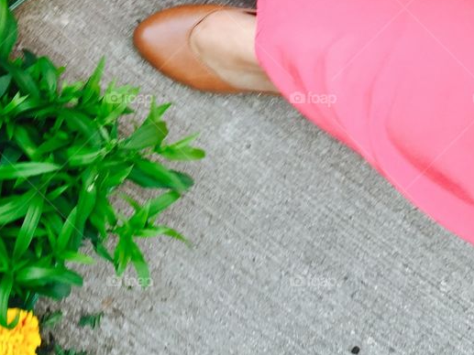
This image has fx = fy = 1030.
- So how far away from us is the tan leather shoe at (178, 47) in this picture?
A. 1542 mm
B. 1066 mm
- B.
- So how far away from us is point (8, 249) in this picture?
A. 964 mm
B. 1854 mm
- A.
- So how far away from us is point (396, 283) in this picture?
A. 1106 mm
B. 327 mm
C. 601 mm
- A.
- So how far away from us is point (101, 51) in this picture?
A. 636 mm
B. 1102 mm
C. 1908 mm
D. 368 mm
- B.
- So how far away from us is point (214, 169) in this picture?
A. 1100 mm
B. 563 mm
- A.
